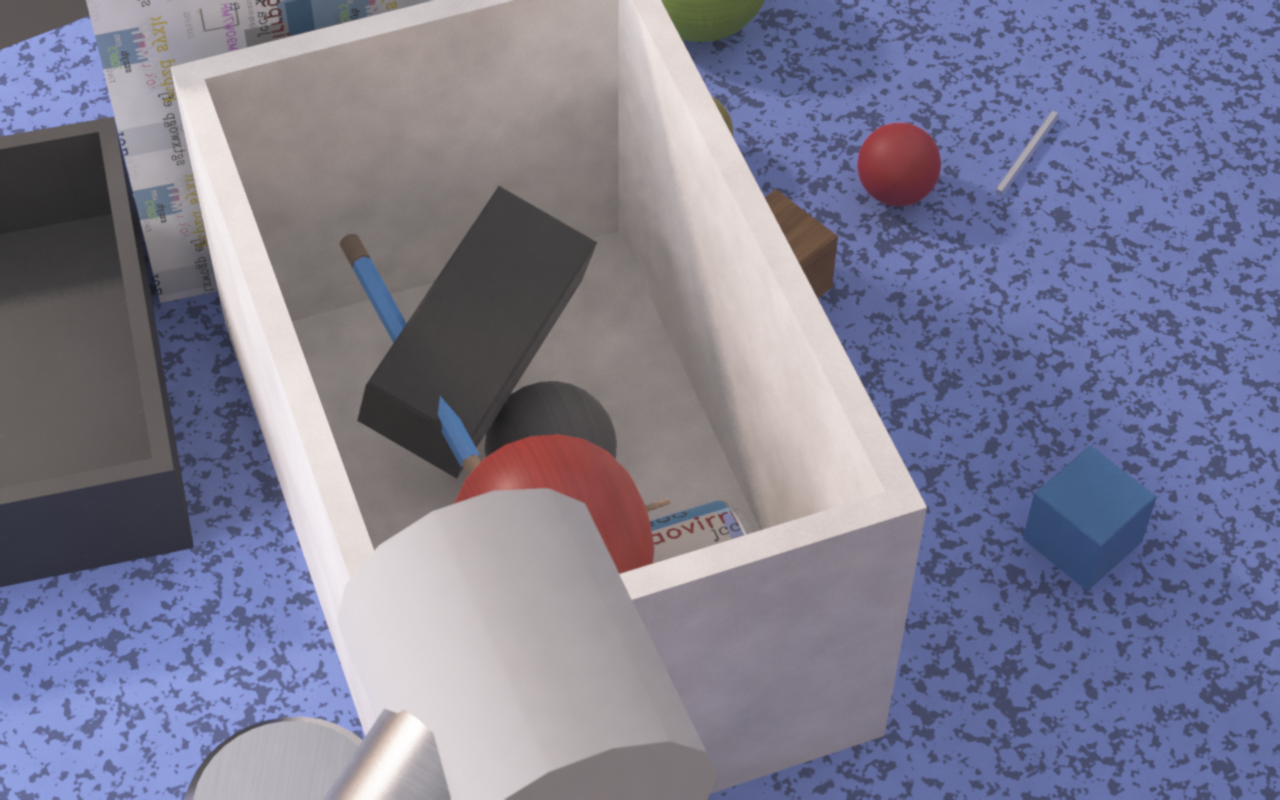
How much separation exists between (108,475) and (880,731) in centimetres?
33.4

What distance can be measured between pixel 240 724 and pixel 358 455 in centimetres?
13.8

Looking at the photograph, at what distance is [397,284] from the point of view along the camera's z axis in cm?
112.3

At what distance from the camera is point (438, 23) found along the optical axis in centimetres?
100.0

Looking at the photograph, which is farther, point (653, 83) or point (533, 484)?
point (653, 83)

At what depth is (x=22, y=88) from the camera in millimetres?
1205

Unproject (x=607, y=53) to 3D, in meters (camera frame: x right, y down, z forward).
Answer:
(-0.014, -0.150, 1.051)

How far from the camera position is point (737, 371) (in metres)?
1.012

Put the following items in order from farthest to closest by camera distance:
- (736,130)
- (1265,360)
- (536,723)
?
(736,130) > (1265,360) > (536,723)

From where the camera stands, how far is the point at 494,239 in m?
1.020

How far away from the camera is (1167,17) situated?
1240 mm

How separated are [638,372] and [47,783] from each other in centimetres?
31.6

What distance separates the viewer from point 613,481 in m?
0.898

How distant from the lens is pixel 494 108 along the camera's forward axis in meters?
1.053

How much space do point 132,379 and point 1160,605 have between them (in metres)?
0.466

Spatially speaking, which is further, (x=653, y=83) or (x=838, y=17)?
(x=838, y=17)

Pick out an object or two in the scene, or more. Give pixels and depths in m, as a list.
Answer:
- block [1088, 517]: 1.016 m

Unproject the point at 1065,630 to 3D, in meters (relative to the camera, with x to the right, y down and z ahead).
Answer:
(0.180, 0.098, 1.026)
